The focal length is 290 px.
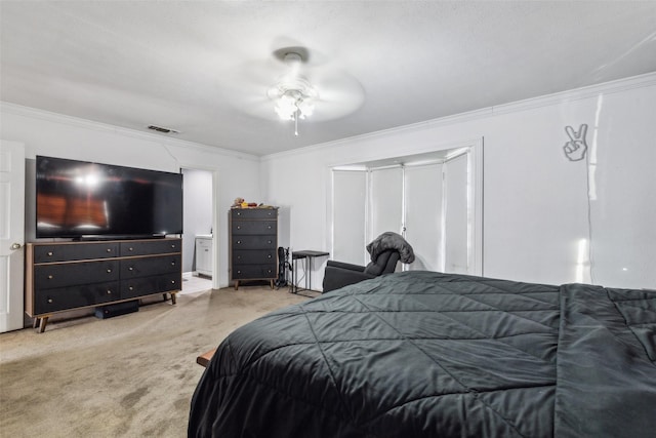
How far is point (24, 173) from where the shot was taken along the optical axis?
315 cm

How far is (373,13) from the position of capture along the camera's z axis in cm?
175

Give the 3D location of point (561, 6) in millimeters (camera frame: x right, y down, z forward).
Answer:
(1359, -1236, 1699)

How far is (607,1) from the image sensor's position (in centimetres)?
166

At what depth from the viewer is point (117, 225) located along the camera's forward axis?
145 inches

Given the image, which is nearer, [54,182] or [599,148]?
[599,148]

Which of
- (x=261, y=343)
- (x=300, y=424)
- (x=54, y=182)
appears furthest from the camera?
(x=54, y=182)

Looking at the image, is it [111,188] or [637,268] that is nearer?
[637,268]

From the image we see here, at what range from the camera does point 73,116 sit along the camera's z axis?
3.50 meters

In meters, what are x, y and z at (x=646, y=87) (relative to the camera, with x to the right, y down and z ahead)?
(2.74, -1.13, 2.51)

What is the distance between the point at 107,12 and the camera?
1.75 metres

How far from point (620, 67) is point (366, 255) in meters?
3.45

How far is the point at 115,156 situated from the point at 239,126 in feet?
5.67

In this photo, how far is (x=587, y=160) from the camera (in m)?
2.74

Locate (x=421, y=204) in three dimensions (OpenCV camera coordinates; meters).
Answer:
(1.38, -0.21, 4.29)

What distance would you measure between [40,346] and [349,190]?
159 inches

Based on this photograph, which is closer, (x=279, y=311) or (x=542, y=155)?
(x=279, y=311)

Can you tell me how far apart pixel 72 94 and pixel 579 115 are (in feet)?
16.2

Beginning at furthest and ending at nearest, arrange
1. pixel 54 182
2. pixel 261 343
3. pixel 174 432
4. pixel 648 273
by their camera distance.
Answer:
pixel 54 182 > pixel 648 273 > pixel 174 432 > pixel 261 343

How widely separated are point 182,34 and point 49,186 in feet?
8.50

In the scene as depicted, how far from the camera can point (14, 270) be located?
10.3 feet

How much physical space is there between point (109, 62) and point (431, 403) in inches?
119

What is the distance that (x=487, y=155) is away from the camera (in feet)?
10.8
